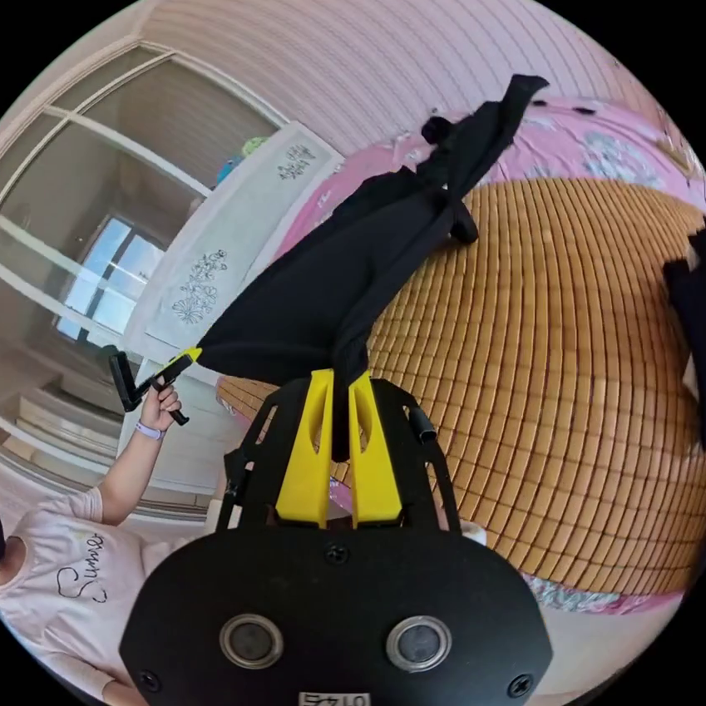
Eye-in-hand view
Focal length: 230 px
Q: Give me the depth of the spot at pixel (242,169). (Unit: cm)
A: 101 centimetres.
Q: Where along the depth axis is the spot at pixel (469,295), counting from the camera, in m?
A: 0.41 metres.
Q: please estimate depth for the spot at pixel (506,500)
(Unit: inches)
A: 9 inches.
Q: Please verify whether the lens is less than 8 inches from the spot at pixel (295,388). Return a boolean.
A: True
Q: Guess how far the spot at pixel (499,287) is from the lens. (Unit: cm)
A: 38 centimetres.
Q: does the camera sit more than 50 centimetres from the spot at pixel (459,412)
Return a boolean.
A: False
